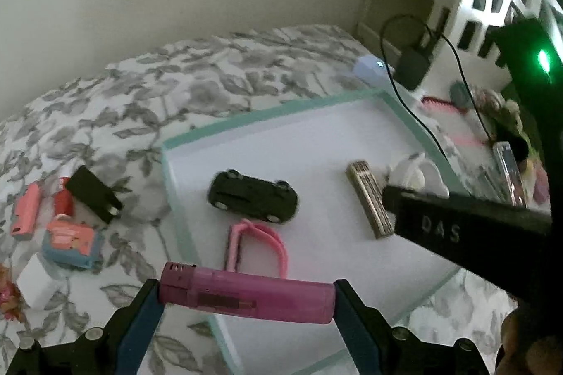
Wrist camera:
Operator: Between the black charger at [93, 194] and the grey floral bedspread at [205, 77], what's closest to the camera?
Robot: black charger
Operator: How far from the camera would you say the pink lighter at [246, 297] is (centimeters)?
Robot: 10.4
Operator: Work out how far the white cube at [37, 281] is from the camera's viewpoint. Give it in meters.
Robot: 0.174
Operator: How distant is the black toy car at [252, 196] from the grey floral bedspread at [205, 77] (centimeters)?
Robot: 22.5
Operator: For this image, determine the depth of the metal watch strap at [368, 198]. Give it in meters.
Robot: 0.214
